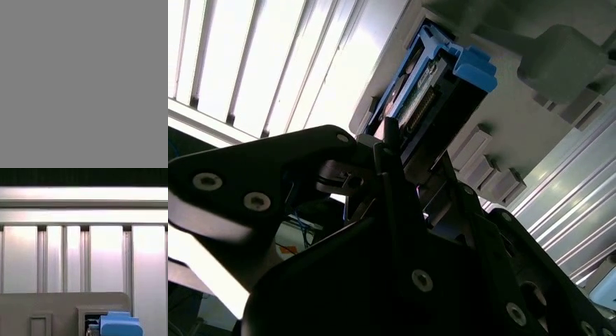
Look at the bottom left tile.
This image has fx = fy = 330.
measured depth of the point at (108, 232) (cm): 31
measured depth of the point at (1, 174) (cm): 119
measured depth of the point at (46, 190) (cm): 31
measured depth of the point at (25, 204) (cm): 31
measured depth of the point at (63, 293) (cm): 29
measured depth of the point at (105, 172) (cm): 120
